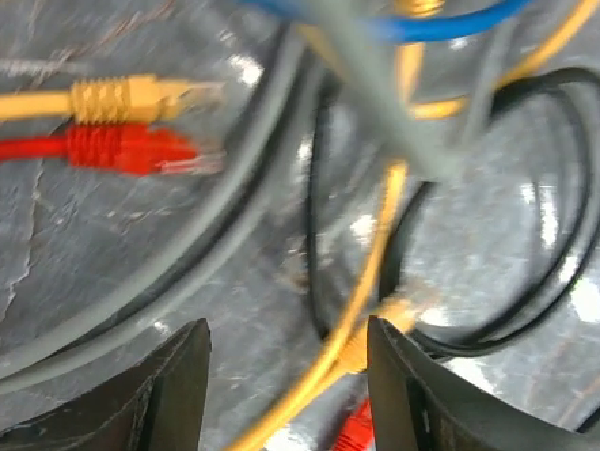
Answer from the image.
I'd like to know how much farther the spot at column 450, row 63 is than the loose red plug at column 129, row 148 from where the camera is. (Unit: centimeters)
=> About 4.8 cm.
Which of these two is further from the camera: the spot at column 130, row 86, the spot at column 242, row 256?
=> The spot at column 242, row 256.
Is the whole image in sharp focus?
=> No, much of it is blurry, including the cables at the top.
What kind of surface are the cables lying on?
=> A dark grey, shiny, creased surface
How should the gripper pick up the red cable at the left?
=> Grip it gently by the sides of the red boot behind the clear tip, and avoid squeezing the tip or snagging the yellow cable beside it.
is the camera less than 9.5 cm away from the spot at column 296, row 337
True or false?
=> False.
